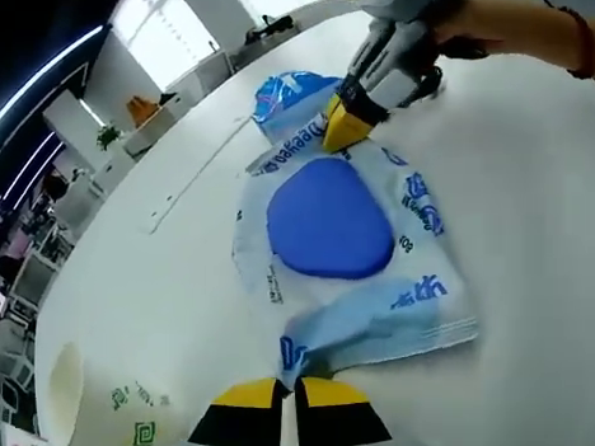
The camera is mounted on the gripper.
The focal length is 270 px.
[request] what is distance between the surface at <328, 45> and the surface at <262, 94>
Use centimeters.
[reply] 51.7 cm
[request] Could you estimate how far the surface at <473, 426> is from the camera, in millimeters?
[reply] 72 mm
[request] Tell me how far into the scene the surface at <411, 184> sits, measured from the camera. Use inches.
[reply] 6.2 in
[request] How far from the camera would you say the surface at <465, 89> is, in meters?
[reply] 0.233 m
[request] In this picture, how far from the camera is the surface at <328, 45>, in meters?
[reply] 0.662 m
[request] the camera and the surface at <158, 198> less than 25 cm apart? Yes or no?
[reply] no
